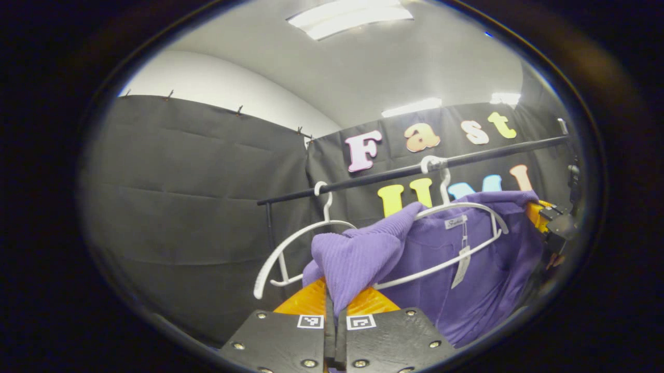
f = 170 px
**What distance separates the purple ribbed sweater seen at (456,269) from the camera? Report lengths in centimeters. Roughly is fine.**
approximately 19cm

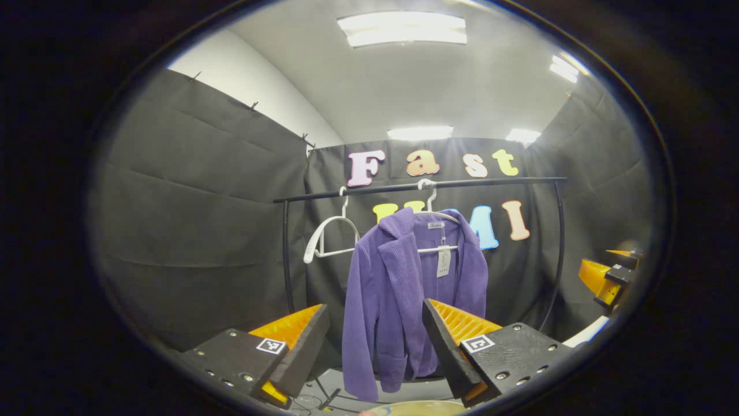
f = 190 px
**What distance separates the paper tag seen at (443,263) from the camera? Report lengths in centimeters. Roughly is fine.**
approximately 44cm

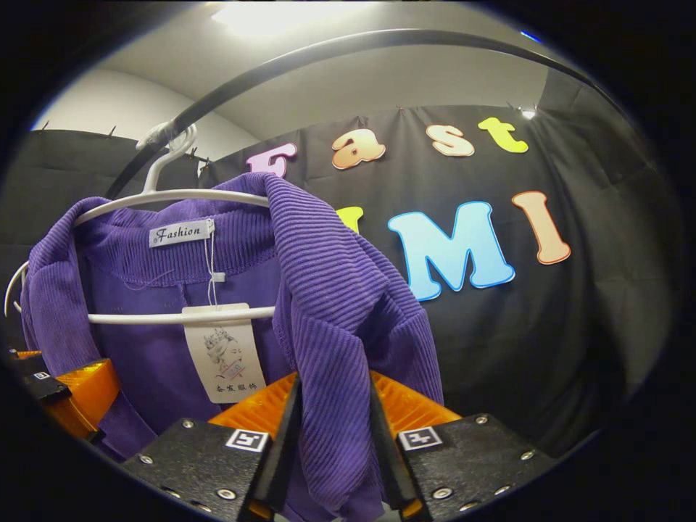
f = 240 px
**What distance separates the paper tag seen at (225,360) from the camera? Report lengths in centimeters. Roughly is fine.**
approximately 13cm

